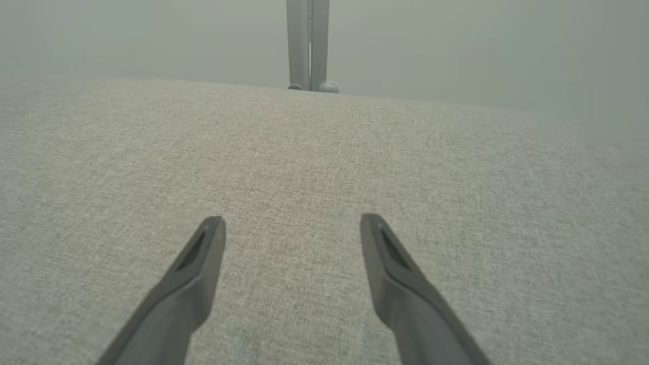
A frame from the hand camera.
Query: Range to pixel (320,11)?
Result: 596 mm
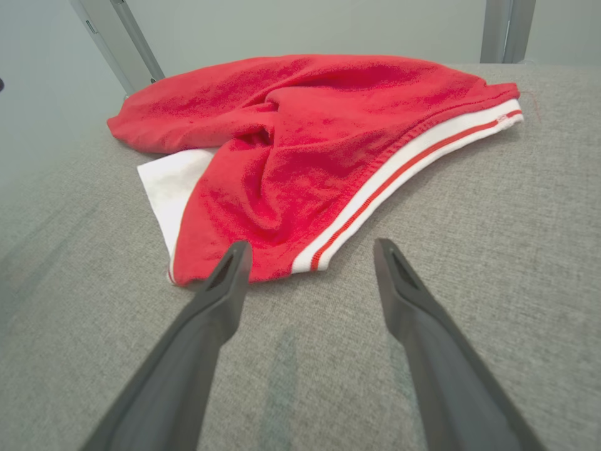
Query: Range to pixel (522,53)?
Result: 516 mm
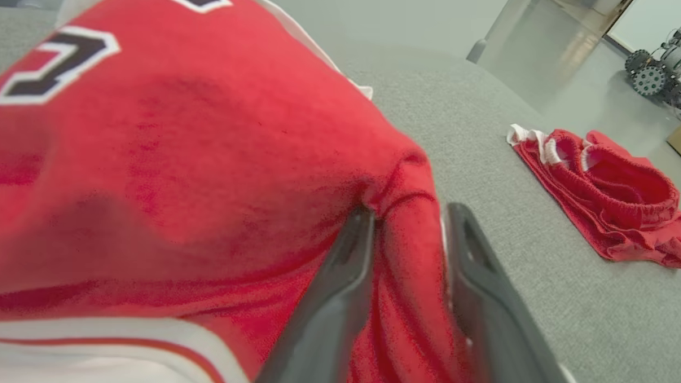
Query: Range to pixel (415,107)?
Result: 343 mm
